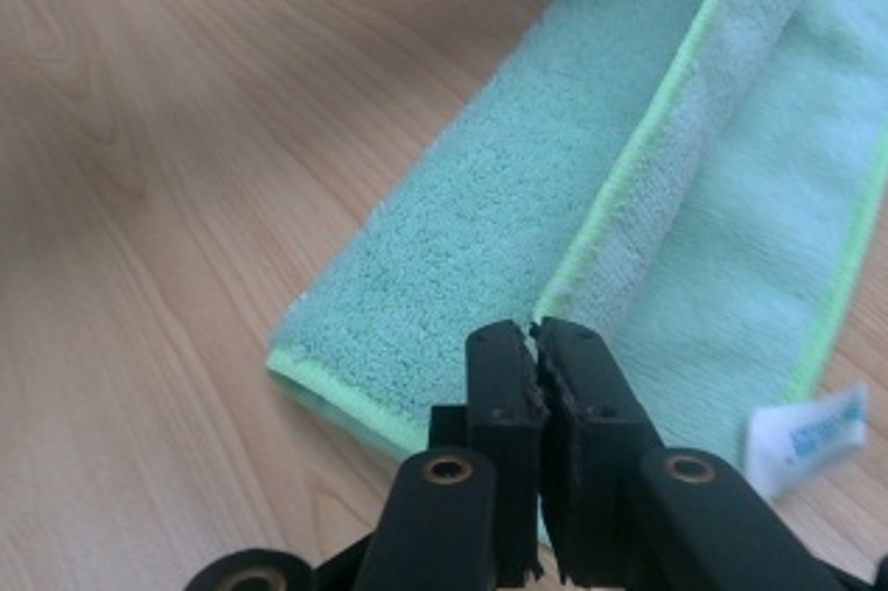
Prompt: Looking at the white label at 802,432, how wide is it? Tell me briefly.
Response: Around 1.8 centimeters across.

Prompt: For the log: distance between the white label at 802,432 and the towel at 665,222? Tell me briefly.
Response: Around 6.7 centimeters.

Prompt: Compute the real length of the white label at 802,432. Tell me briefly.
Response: Around 3.2 centimeters long.

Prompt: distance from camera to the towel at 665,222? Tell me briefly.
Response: That's 17.3 centimeters.

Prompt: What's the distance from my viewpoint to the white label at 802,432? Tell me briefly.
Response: The camera is 15.4 centimeters from the white label at 802,432.

